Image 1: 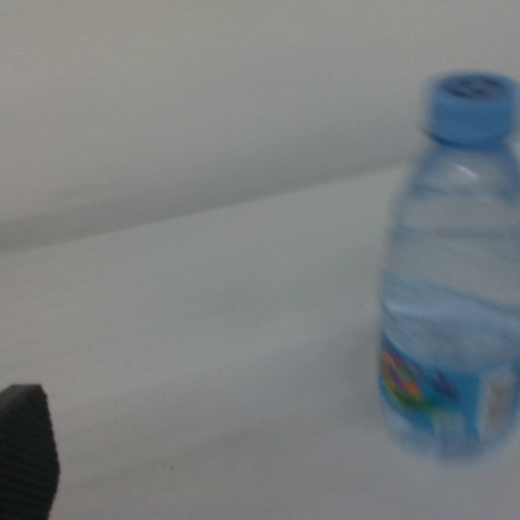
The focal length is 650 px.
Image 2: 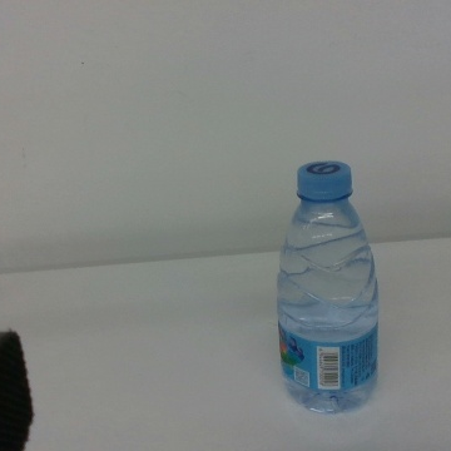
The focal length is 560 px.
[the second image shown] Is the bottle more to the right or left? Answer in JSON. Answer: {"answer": "right"}
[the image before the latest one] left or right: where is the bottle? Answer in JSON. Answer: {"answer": "right"}
